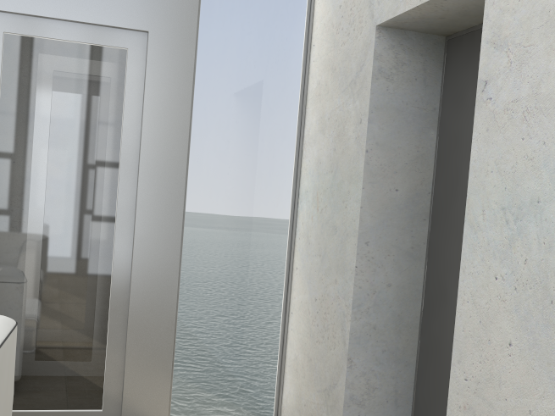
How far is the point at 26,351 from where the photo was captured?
3.82 m

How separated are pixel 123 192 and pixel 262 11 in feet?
4.17

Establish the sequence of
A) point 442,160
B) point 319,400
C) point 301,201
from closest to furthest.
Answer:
point 442,160 < point 319,400 < point 301,201

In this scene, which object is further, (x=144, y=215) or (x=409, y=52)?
(x=144, y=215)

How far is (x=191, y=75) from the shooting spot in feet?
13.1

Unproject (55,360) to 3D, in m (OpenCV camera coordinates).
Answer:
(-1.15, 0.79, 3.86)

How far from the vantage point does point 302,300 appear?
406 cm

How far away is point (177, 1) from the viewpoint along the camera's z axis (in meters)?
3.96

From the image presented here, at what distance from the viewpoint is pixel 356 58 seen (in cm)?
360

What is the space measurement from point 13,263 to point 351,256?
1708mm

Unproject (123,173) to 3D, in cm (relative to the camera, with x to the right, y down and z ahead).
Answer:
(-80, -18, 392)

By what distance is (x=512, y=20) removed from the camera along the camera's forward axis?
93.7 inches

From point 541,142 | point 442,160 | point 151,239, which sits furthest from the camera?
point 151,239

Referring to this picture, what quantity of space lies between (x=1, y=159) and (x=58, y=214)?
0.39m

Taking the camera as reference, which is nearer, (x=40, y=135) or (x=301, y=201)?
(x=40, y=135)

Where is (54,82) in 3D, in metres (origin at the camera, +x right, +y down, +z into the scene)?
(-1.13, -0.63, 3.82)

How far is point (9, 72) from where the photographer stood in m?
3.76

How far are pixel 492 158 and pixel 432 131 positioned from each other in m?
1.10

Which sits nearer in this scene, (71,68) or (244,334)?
(71,68)

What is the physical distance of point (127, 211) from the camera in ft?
12.9

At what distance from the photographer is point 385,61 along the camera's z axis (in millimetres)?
3423

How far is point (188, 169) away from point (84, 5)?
0.99 m

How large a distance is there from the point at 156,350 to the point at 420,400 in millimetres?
1420
